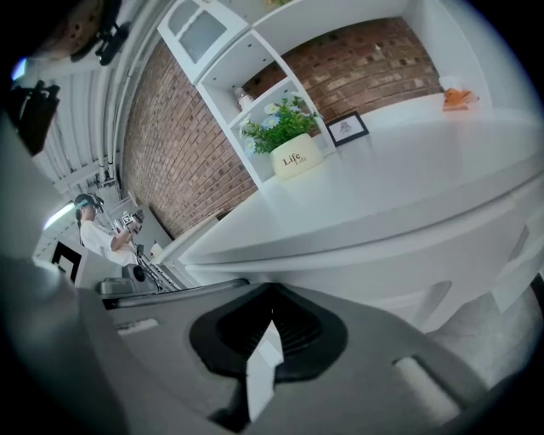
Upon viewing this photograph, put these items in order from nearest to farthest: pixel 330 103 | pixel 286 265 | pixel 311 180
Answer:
1. pixel 286 265
2. pixel 311 180
3. pixel 330 103

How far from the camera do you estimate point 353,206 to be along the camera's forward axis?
7.0 centimetres

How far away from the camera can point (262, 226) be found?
0.129 metres

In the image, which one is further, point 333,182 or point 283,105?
point 283,105

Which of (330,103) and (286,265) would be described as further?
(330,103)

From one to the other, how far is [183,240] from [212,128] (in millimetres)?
746

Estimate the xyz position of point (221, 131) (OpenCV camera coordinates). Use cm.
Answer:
(-33.2, -55.2, 69.4)

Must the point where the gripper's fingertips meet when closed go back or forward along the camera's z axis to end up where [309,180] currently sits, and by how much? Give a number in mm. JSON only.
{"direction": "forward", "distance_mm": 74}

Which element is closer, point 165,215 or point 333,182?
point 333,182

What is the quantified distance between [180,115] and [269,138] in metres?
1.015

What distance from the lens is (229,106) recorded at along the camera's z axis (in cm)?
41.2

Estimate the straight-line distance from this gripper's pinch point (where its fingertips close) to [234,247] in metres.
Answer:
0.042

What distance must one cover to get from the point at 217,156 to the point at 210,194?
342 mm

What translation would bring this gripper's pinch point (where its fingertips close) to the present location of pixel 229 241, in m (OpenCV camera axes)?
(-0.043, -0.026, 0.031)

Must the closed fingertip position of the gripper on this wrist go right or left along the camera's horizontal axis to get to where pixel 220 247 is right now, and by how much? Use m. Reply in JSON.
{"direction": "left", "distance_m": 0.052}

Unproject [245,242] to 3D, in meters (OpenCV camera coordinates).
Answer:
(-0.027, 0.024, 0.119)

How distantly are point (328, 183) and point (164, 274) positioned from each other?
1.774 metres

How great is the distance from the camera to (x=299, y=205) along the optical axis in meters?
0.128

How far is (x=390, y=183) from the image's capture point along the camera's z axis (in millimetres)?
81

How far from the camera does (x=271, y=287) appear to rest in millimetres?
101

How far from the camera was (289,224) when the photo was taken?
0.102 metres

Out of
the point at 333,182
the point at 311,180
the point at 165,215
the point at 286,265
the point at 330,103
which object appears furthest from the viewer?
the point at 165,215

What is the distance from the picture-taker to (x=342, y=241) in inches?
2.48

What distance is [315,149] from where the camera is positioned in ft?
0.846

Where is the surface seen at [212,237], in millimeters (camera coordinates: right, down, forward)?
(-98, 32, 192)

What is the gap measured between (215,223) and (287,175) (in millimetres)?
804

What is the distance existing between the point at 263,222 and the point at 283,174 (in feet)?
0.634
